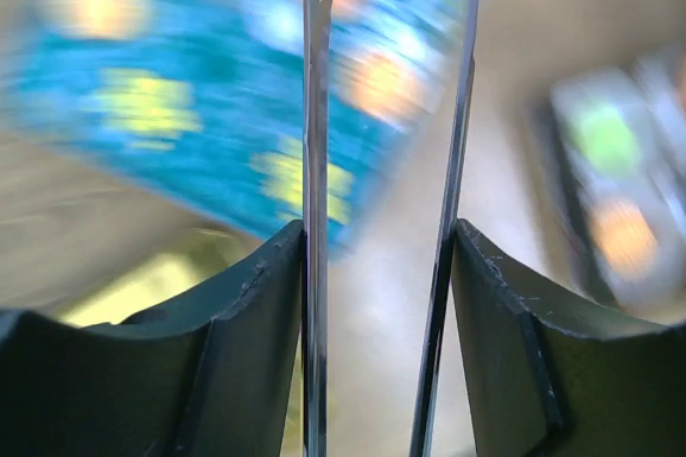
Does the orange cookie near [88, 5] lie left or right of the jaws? Looks like left.
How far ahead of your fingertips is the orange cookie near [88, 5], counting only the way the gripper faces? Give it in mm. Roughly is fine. 220 mm forward.
